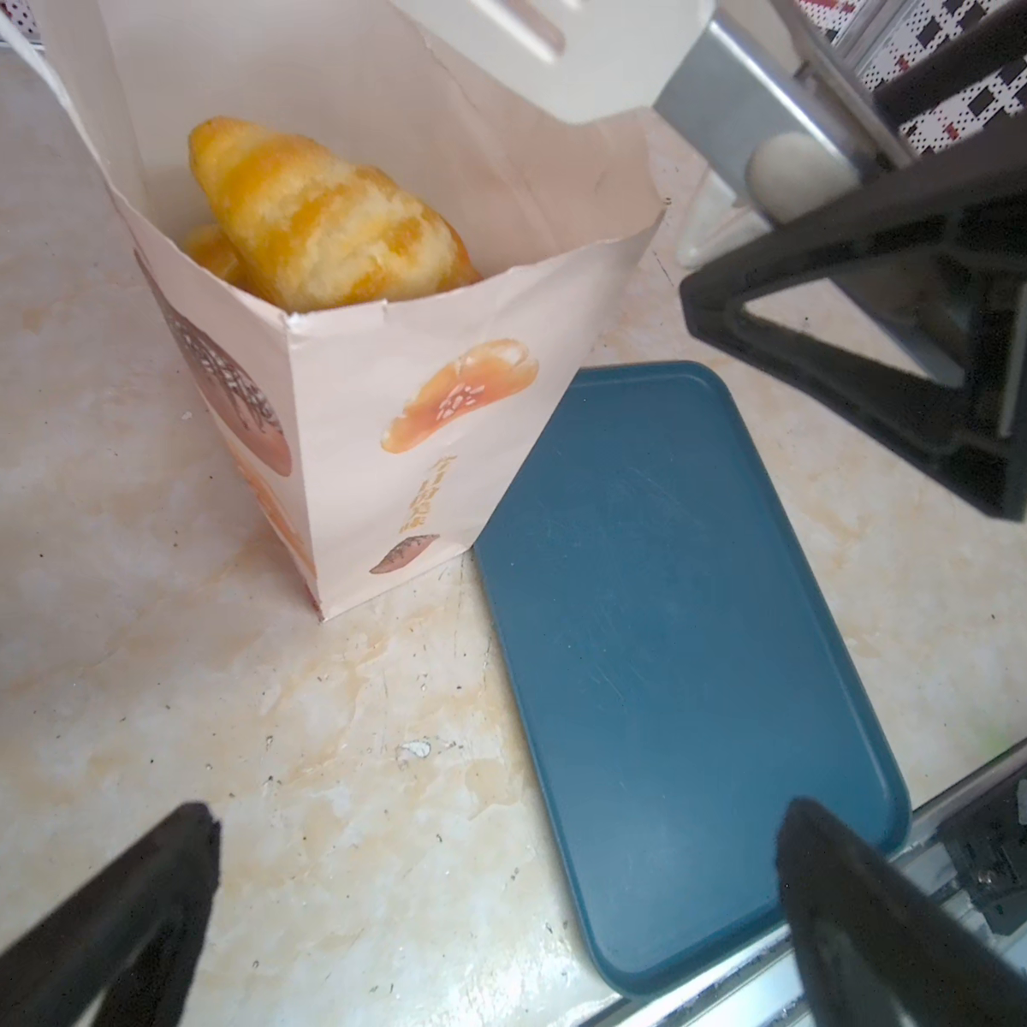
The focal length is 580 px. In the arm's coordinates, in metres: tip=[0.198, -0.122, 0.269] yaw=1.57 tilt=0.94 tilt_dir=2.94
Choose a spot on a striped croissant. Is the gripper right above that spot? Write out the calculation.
Striped croissant: at (317, 228)
Going straight down, the gripper lands at: (367, 816)
Error right in the picture ≈ -0.047 m
Error up in the picture ≈ 0.164 m
Picture right, in the arm's axes = (cos(yaw), sin(yaw)) = (cos(1.57), sin(1.57)) = (0.001, 1.000)
Picture up, in the arm's axes = (-sin(yaw), cos(yaw)) = (-1.000, 0.001)
Move = error right × picture right + error up × picture up = -0.047 × (0.001, 1.000) + 0.164 × (-1.000, 0.001) = (-0.164, -0.047) m
Target = tip + move = (0.198, -0.122) + (-0.164, -0.047) = (0.034, -0.169) m
Distance to move = √((-0.164)² + (-0.047)²) = 0.171 m
Lined up (within 0.02 m)? 0.171 ≥ 0.02, so no
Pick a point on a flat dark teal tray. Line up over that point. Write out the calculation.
Flat dark teal tray: at (667, 666)
Going straight down, the gripper lands at: (367, 816)
Error right in the picture ≈ 0.198 m
Error up in the picture ≈ 0.085 m
Picture right, in the arm's axes = (cos(yaw), sin(yaw)) = (cos(1.57), sin(1.57)) = (0.001, 1.000)
Picture up, in the arm's axes = (-sin(yaw), cos(yaw)) = (-1.000, 0.001)
Move = error right × picture right + error up × picture up = 0.198 × (0.001, 1.000) + 0.085 × (-1.000, 0.001) = (-0.085, 0.198) m
Target = tip + move = (0.198, -0.122) + (-0.085, 0.198) = (0.113, 0.076) m
Distance to move = √((-0.085)² + 0.198²) = 0.215 m
Lined up already (within 0.02 m)? 0.215 ≥ 0.02, so no
